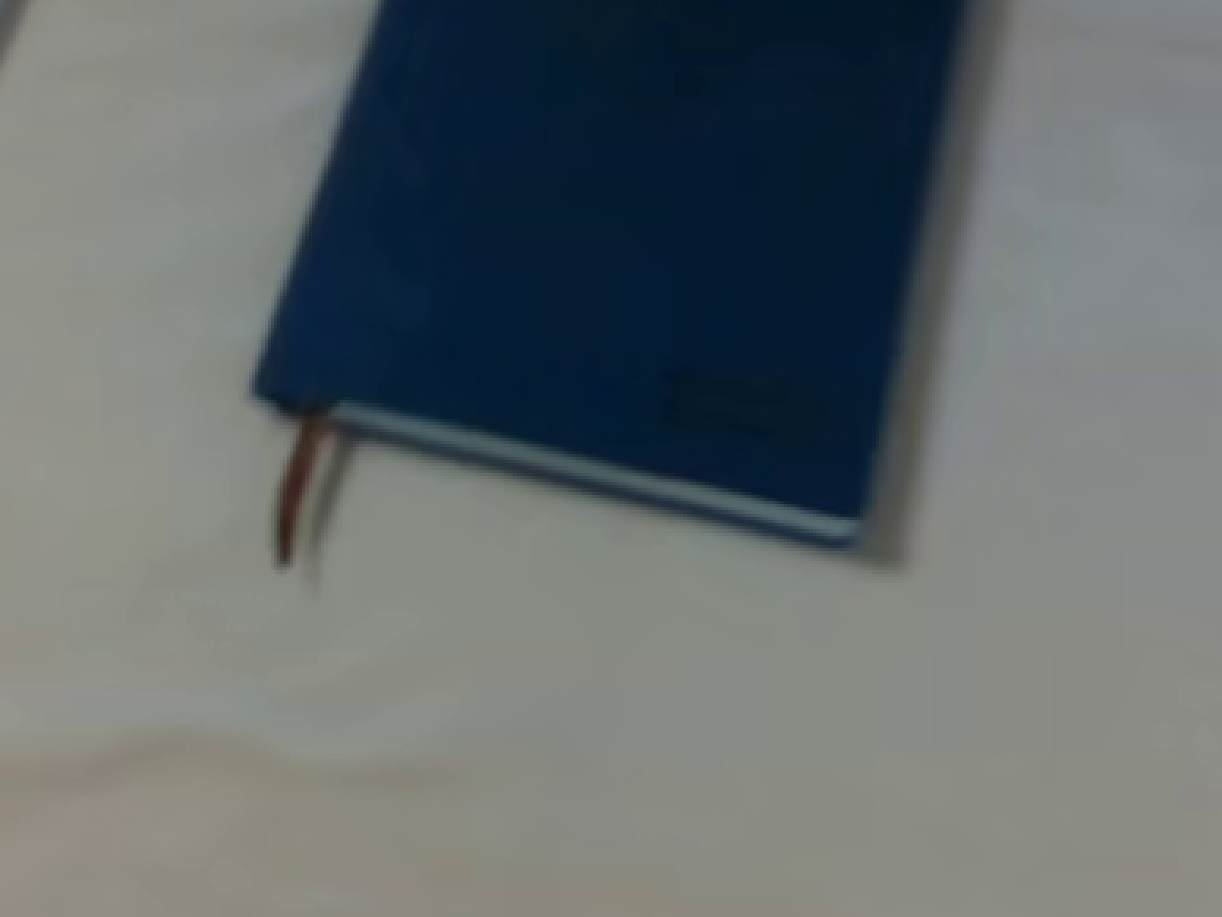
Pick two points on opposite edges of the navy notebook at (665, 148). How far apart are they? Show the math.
Physical span ≈ 15.1 cm
Endpoints: (358, 88), (923, 199)
Apparent span = √((923 − 358)² + (199 − 88)²) = 576 px
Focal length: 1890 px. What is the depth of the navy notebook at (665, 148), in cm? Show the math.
Distance from the camera = focal length × physical span ÷ apparent span = 1890 × 15.1 ÷ 576 = 49.5 cm
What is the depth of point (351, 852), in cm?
44.9
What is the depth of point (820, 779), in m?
0.453
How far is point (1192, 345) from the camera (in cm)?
49.3
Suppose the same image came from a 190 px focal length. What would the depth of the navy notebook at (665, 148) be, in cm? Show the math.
Distance from the camera = focal length × physical span ÷ apparent span = 190 × 15.1 ÷ 576 = 5.0 cm
